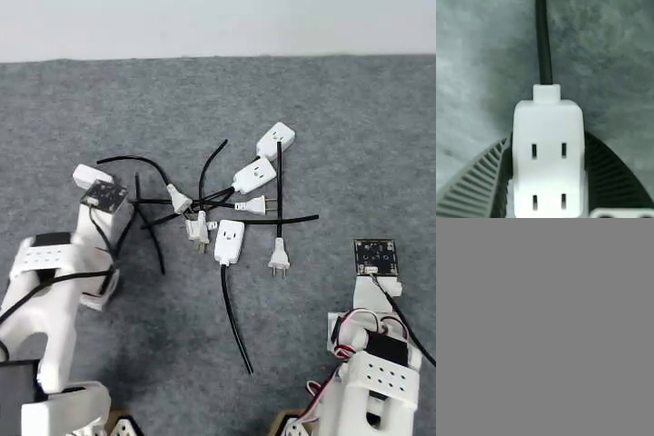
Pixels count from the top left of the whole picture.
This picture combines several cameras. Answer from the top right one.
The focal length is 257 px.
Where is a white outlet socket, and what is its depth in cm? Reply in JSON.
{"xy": [547, 159], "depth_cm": 9.7}
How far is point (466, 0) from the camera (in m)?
0.095
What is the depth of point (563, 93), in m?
0.108
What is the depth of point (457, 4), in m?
0.096
